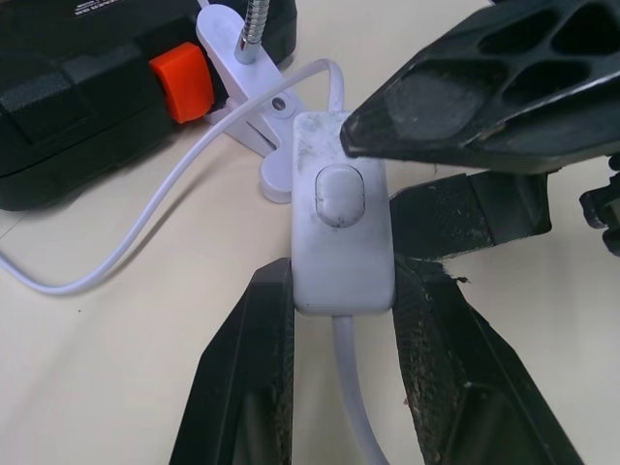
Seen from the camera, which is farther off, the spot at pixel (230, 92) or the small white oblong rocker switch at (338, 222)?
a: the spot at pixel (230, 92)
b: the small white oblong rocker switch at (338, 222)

a

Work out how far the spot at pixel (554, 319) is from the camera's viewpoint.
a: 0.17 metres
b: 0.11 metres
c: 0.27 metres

a

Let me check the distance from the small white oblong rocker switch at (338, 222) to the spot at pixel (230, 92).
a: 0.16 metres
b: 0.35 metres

a

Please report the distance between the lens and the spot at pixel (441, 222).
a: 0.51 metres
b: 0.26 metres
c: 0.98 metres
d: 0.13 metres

d

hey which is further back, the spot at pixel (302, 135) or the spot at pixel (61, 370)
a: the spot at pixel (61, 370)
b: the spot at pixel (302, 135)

a

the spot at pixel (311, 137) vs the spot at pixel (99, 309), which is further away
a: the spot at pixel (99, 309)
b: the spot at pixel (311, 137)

a

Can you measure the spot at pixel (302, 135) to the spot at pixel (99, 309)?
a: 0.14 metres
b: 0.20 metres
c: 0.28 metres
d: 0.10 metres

a

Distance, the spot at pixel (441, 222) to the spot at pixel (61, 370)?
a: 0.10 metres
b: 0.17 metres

b

